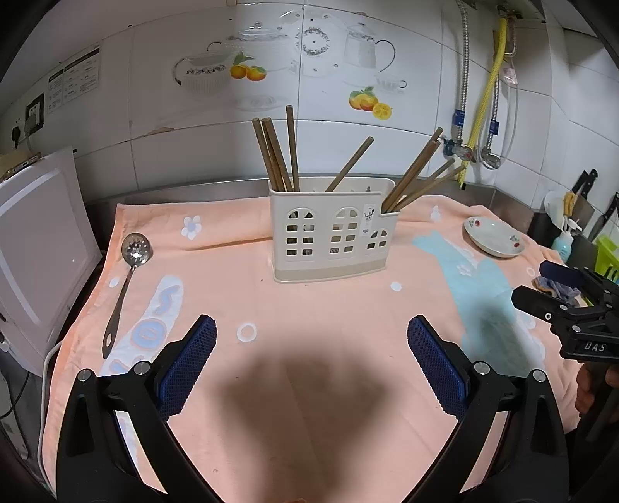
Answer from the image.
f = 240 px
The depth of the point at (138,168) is three hundred fifty-three millimetres.
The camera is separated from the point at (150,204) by three hundred sixty-two millimetres.
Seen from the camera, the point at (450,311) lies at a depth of three hundred eleven millimetres.
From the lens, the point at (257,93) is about three hundred forty-eight millimetres away.
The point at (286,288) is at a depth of three hundred forty-three millimetres.
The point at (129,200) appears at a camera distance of three hundred fifty-nine millimetres.
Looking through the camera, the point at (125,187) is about three hundred sixty-two millimetres away.
